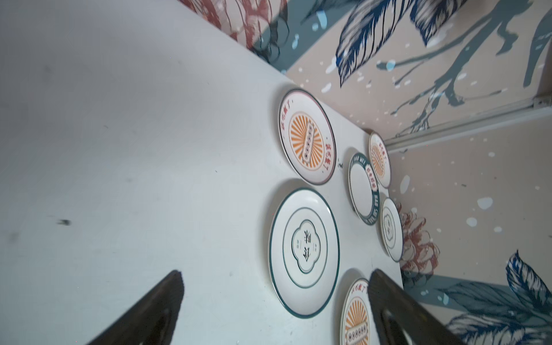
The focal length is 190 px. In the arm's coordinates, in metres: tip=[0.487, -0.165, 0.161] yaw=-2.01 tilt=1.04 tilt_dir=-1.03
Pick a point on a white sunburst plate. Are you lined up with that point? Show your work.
White sunburst plate: at (307, 139)
Where the gripper would land, going straight down: (171, 260)
Gap right in the image: about 0.219 m
Gap up in the image: about 0.195 m
Image right, in the arm's axes = (cos(yaw), sin(yaw)) = (cos(-2.01), sin(-2.01)) = (-0.425, -0.905)
Image up, in the arm's axes = (-sin(yaw), cos(yaw)) = (0.905, -0.425)
Move = gap right * image right + gap up * image up = 0.219 * (-0.425, -0.905) + 0.195 * (0.905, -0.425) = (0.083, -0.281) m
Goal = tip + move = (0.487, -0.165) + (0.083, -0.281) = (0.570, -0.446) m
Length of the move = sqrt(0.083^2 + (-0.281)^2) = 0.293 m
Lined up (within 0.02 m)? 0.293 >= 0.02, so no
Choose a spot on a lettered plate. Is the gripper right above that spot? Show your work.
Lettered plate: at (303, 245)
Where the gripper would land, going straight down: (171, 260)
Gap right in the image: about 0.204 m
Gap up in the image: about 0.010 m
Image right, in the arm's axes = (cos(yaw), sin(yaw)) = (cos(-2.01), sin(-2.01)) = (-0.425, -0.905)
Image up, in the arm's axes = (-sin(yaw), cos(yaw)) = (0.905, -0.425)
Move = gap right * image right + gap up * image up = 0.204 * (-0.425, -0.905) + 0.010 * (0.905, -0.425) = (-0.078, -0.189) m
Goal = tip + move = (0.487, -0.165) + (-0.078, -0.189) = (0.409, -0.354) m
Length of the move = sqrt((-0.078)^2 + (-0.189)^2) = 0.204 m
Lined up (within 0.02 m)? 0.204 >= 0.02, so no
